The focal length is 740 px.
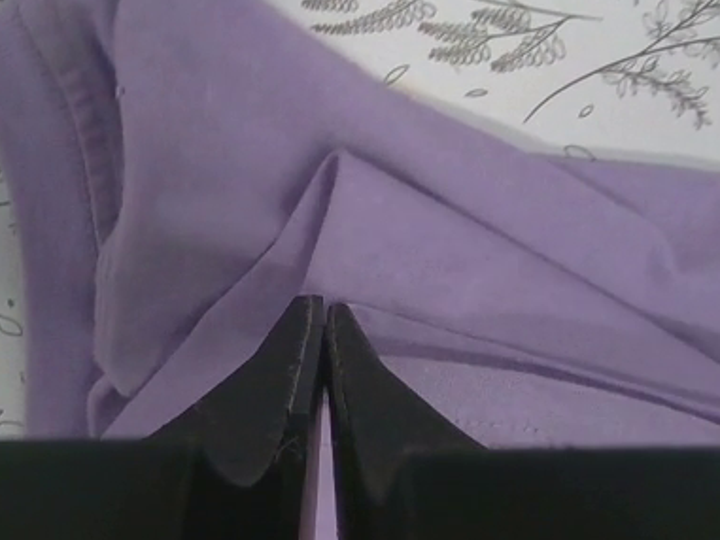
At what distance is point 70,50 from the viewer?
150 millimetres

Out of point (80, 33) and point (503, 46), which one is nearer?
point (80, 33)

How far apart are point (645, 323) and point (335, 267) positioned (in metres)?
0.09

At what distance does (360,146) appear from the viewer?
0.555 ft

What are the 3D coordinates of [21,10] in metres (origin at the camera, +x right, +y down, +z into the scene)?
(-0.069, -0.053, 0.144)

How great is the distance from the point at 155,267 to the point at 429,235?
6.2cm

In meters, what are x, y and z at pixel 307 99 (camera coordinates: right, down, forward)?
(-0.012, -0.038, 0.163)

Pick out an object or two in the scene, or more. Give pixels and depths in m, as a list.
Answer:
- lavender cloth (494, 225): 0.180 m

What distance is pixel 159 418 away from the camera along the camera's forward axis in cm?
17.0

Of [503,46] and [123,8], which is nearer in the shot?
[123,8]

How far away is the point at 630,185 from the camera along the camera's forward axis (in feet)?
0.63

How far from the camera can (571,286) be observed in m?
0.19

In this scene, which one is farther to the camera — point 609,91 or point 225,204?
point 609,91

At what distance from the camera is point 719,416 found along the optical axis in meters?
0.20

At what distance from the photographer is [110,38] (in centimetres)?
14.9

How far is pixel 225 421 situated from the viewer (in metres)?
0.09

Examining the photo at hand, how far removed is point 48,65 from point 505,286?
0.375ft

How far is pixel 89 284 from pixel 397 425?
4.29 inches
